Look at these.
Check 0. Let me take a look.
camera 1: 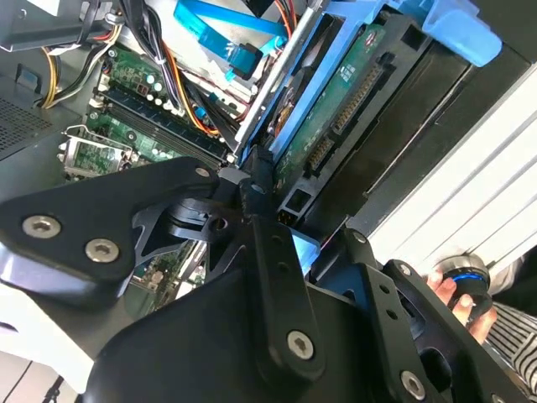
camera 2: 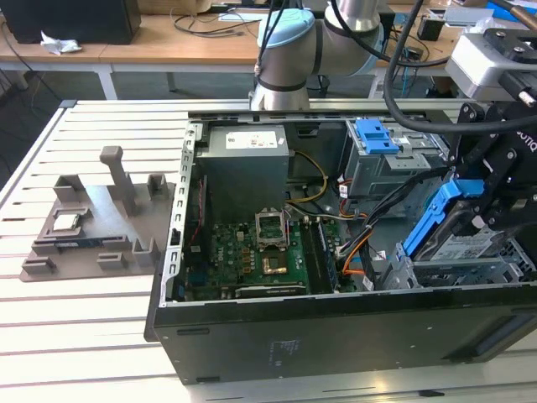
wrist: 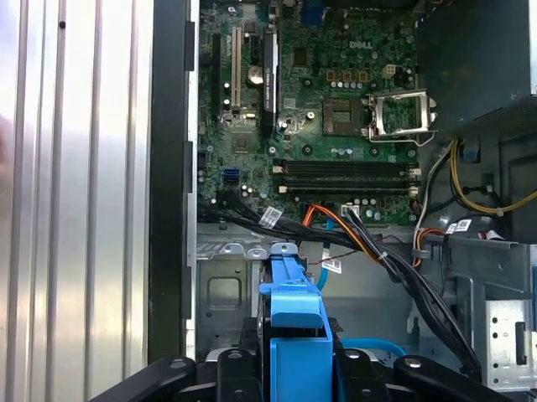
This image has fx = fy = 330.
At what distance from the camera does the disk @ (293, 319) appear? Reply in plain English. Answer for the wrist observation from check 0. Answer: The disk @ (293, 319) lies at roughly 11.6 centimeters from the camera.
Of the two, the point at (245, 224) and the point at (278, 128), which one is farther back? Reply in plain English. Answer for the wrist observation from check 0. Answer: Comparing the point at (278, 128) and the point at (245, 224), the more distant object is the point at (278, 128).
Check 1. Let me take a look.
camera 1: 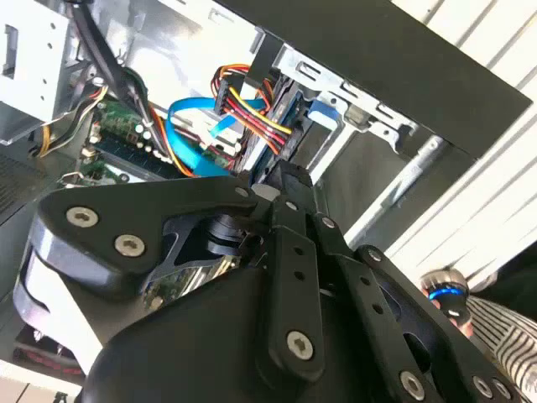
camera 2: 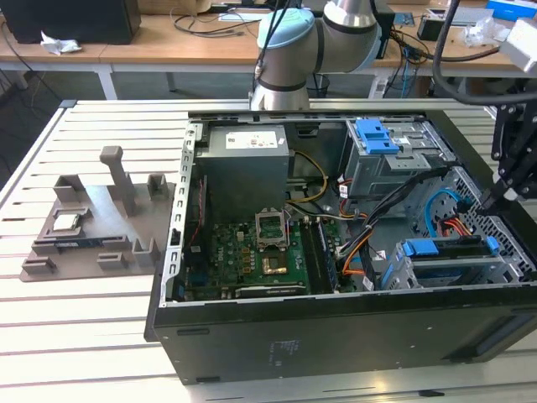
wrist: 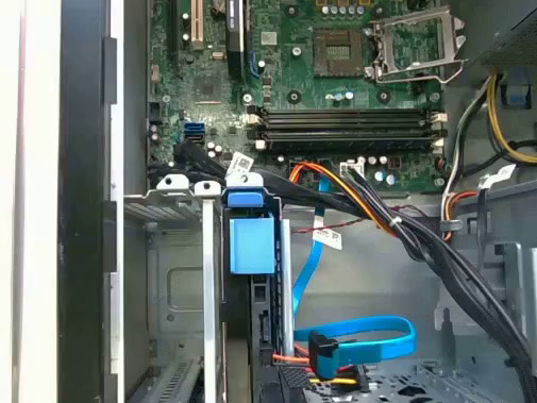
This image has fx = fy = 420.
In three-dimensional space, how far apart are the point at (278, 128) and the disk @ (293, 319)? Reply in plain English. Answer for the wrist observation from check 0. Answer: A string stretched from the point at (278, 128) to the disk @ (293, 319) would measure 27.3 centimeters.
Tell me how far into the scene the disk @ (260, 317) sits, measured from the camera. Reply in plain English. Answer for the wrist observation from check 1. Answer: The disk @ (260, 317) is at a depth of 19.9 centimeters.
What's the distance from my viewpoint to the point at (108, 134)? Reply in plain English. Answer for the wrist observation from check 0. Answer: Looking through the camera, the point at (108, 134) is about 36.6 centimeters away.
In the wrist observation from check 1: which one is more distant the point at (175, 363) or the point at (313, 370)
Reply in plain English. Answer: Between the point at (313, 370) and the point at (175, 363), the one that lies farther from the camera is the point at (175, 363).
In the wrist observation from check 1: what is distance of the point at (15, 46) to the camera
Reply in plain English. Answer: The camera sees the point at (15, 46) at a depth of 36.7 centimeters.
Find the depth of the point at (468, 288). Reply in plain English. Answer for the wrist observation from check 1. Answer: From the look of it, the point at (468, 288) is 24.2 centimeters from the camera.
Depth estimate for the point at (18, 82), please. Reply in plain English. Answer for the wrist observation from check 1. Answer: The z-distance from the camera to the point at (18, 82) is 36.3 centimeters.
